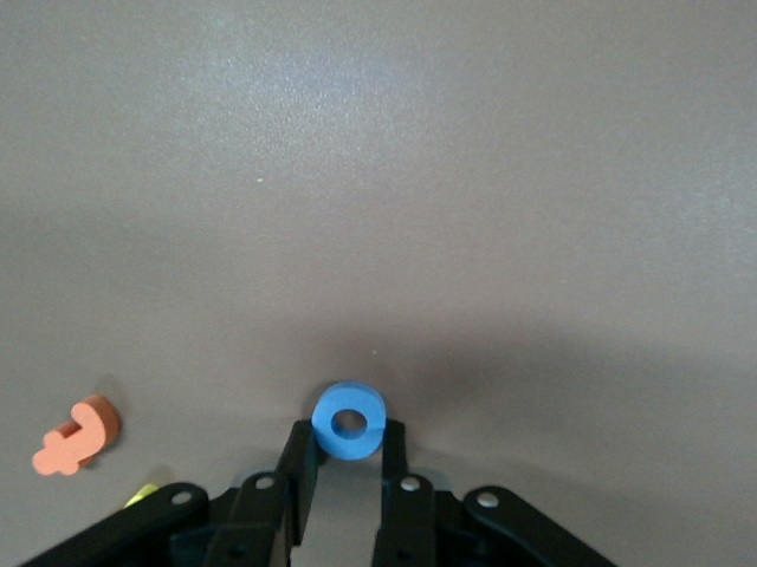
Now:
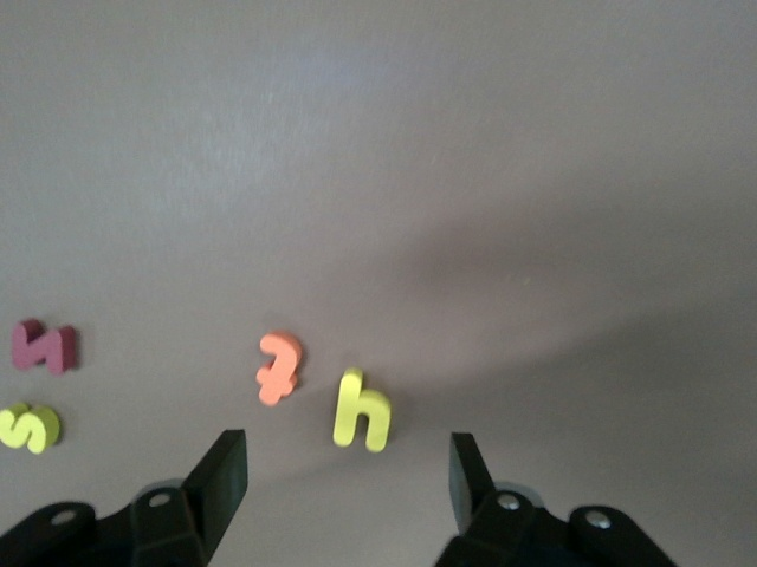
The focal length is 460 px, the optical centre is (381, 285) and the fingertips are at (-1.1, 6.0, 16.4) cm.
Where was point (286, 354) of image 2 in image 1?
[95, 433]
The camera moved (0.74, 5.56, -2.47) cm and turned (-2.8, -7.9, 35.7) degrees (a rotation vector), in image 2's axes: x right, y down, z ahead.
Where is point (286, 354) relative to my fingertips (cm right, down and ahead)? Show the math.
Same point in image 1: (95, 433)
Lens distortion: small
Corrected for the turn = (95, 433) rotated by (2.8, 7.9, -35.7) degrees = (297, 512)
Parallax in y = 512 - 354 = 158 px
Pixels from centre = 512 - 285 = 227 px
Depth = (focal length × move down - pixels from centre × move ahead) / parallax = (460 × 5.56 - 227 × (-2.47)) / 158 = (2557.6 - (-560.69)) / 158 = 3118.29 / 158 = 19.7 cm
Right of the camera = (x - centre x) × depth / focal length = (286 - 381) × 19.7 / 460 = -4.1 cm
Down from the camera = (y - centre y) × depth / focal length = (354 - 285) × 19.7 / 460 = 3.0 cm
From the fingertips = (right, down, depth) - fingertips = (-4.1, 3.0, 19.7) - (-1.1, 6.0, 16.4) = (-3.0, -3.0, 3.3) cm
Is that point where the fingertips would close? no
